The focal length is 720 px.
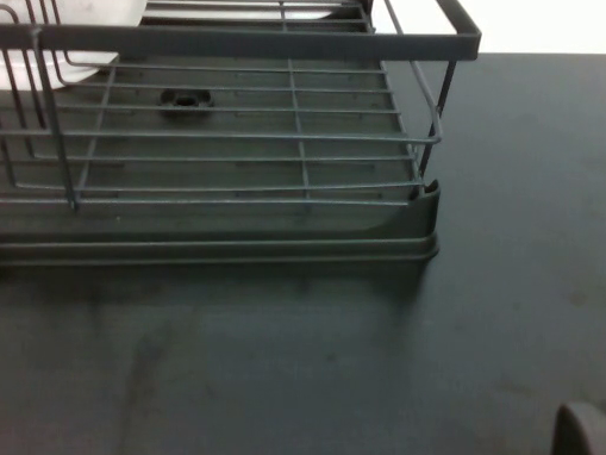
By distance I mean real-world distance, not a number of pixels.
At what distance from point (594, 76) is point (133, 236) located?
0.418 meters

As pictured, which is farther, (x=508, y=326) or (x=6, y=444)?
(x=508, y=326)

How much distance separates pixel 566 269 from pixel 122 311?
250mm

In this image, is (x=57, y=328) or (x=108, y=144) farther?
(x=108, y=144)

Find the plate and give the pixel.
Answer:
(12,7)

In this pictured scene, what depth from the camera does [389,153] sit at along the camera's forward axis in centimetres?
48.9

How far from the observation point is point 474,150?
512 mm

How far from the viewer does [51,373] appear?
33.6 centimetres

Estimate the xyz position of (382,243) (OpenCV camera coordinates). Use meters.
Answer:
(0.047, 0.009, 0.419)

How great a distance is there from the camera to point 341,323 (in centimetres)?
37.1

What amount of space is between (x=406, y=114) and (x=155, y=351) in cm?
28.4

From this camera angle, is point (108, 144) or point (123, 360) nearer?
point (123, 360)

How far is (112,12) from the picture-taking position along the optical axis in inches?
22.67

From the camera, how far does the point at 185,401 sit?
0.332m

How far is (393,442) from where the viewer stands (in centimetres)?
32.5

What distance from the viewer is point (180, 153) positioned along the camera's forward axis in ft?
1.587

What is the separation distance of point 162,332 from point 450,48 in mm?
208

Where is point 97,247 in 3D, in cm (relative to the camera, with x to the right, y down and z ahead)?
(-11.3, 1.1, 40.0)
